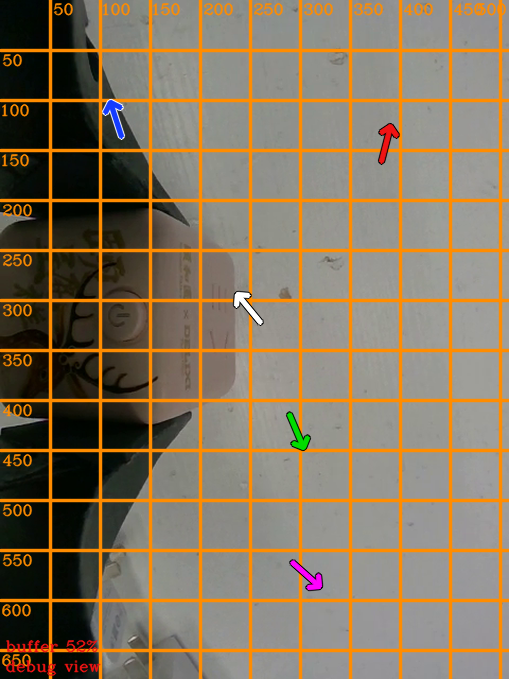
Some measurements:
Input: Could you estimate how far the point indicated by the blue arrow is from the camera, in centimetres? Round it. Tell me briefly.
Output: 8 centimeters or so.
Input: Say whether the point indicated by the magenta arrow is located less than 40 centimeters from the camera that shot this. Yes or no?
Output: Yes.
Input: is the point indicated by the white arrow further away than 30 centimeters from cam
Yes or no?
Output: No.
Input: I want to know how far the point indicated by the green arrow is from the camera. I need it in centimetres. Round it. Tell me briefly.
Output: I'd estimate 20 centimeters.
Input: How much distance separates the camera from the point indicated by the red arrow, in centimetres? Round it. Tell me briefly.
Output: About 19 centimeters from the camera.
